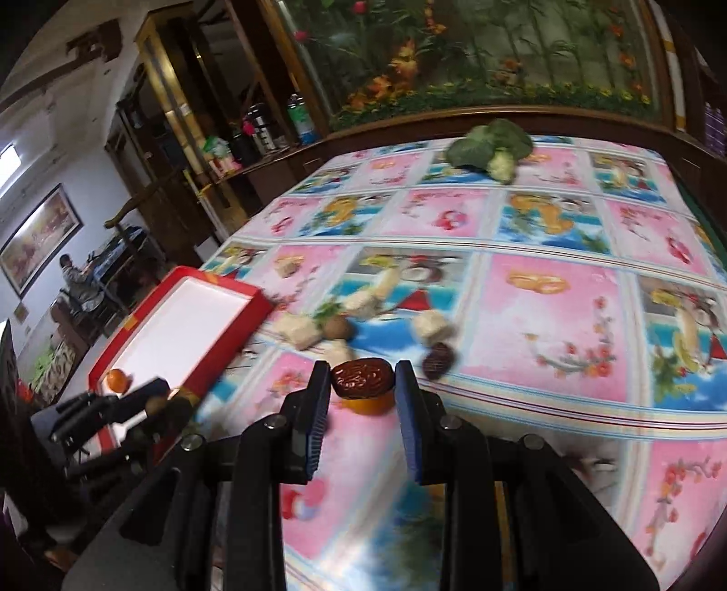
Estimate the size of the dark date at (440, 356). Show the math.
Actual span: about 2.6 cm
Edge pixels: (427, 379), (448, 345)
Span in pixels = sqrt((448 - 427)^2 + (379 - 345)^2) = 40 px
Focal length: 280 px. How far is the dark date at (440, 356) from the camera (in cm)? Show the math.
Depth = focal length * actual span / span in pixels = 280 * 2.6 / 40 = 18.2 cm
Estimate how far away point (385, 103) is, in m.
1.116
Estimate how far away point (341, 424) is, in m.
0.171
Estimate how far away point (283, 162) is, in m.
1.398
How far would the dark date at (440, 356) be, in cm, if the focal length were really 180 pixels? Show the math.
Depth = focal length * actual span / span in pixels = 180 * 2.6 / 40 = 11.7 cm
